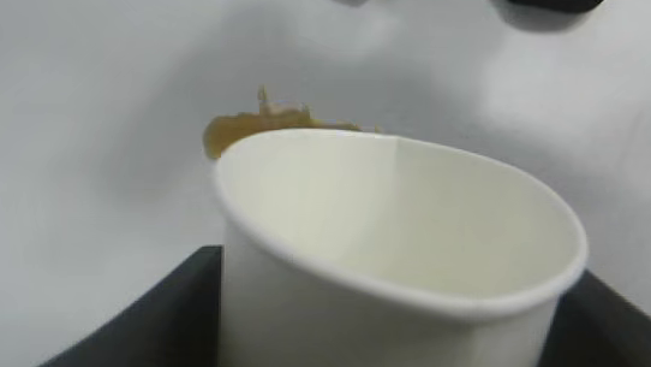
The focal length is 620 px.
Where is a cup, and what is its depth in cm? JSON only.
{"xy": [394, 335], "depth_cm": 8.3}
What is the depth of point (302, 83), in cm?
27.4
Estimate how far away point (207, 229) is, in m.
0.243
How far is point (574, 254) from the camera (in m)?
0.110
